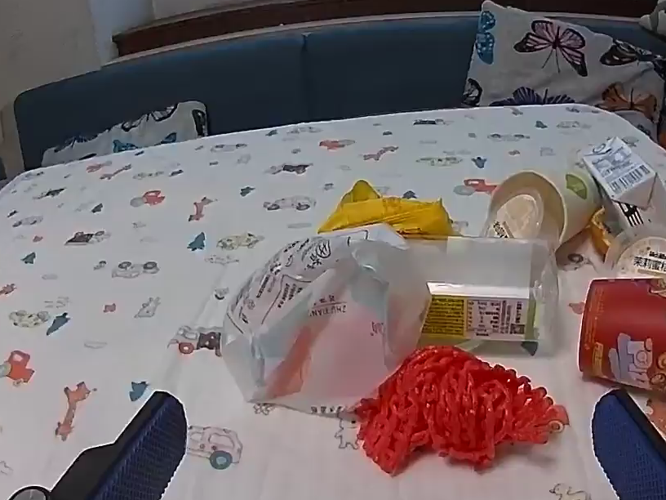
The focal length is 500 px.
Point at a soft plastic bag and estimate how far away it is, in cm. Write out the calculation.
Location: (325, 319)
Edge pixels: (273, 257), (379, 384)
Span in the image = sqrt((379 - 273)^2 + (384 - 257)^2) = 165 px
Real span: about 8.8 cm
Depth = focal length * real span / span in the image = 500 * 8.8 / 165 = 26.7 cm
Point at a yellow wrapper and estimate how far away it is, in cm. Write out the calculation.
Location: (361, 205)
Edge pixels: (337, 206), (446, 212)
Span in the image = sqrt((446 - 337)^2 + (212 - 206)^2) = 109 px
Real span: about 7.3 cm
Depth = focal length * real span / span in the image = 500 * 7.3 / 109 = 33.5 cm
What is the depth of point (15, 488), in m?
0.219
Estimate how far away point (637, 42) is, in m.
1.321
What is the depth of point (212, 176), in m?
0.580
